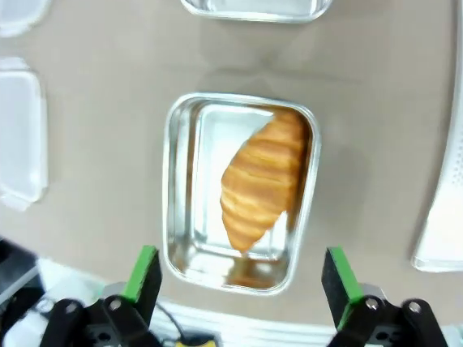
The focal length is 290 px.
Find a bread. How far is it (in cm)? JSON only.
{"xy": [260, 178], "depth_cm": 25.1}
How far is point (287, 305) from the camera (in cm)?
34.0
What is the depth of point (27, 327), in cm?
36.8
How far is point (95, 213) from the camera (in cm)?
34.7
